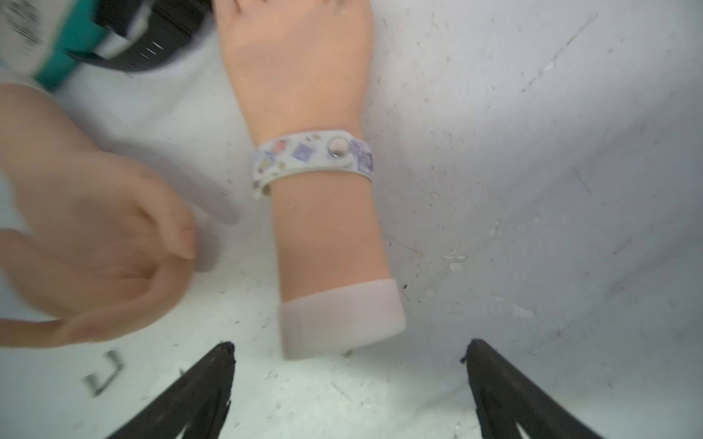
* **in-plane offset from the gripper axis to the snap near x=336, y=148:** left 5 mm, up 66 mm
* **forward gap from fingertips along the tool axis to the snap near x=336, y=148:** 37 mm
